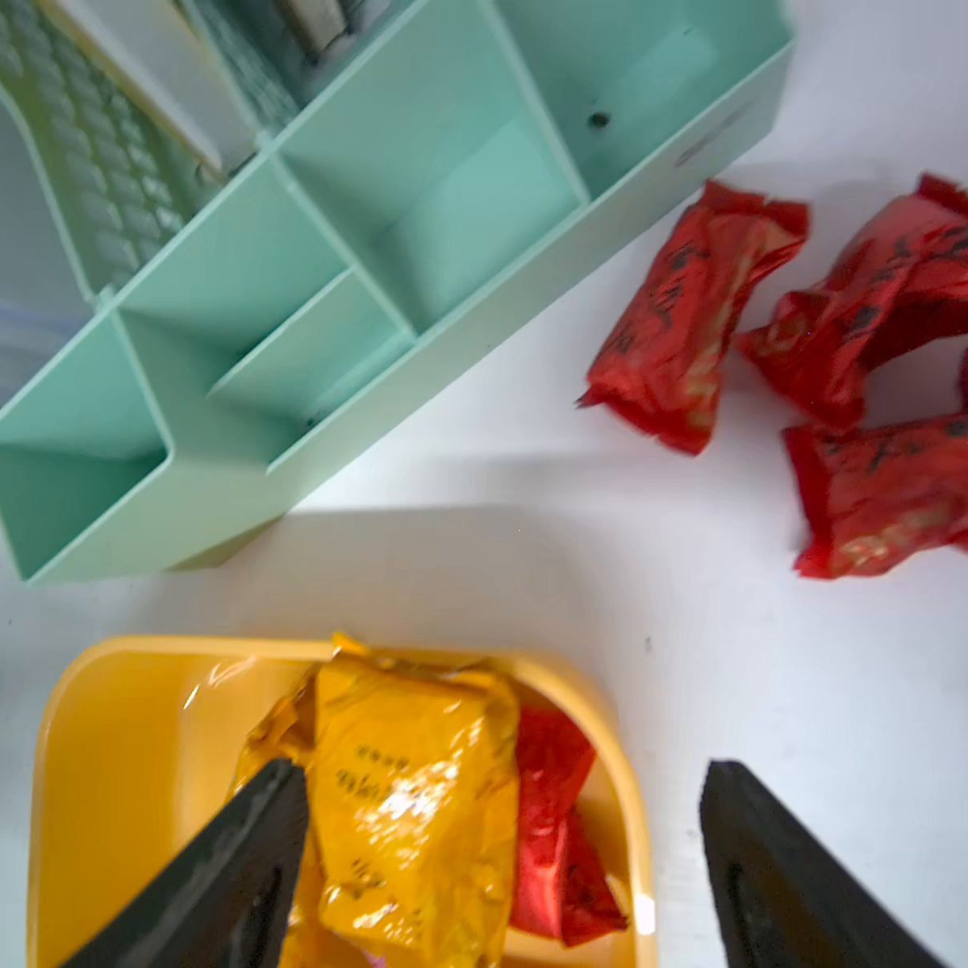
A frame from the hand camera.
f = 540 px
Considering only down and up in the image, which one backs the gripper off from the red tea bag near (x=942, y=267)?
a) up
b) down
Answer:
b)
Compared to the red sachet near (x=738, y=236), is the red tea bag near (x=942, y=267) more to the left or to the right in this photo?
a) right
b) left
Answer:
a)
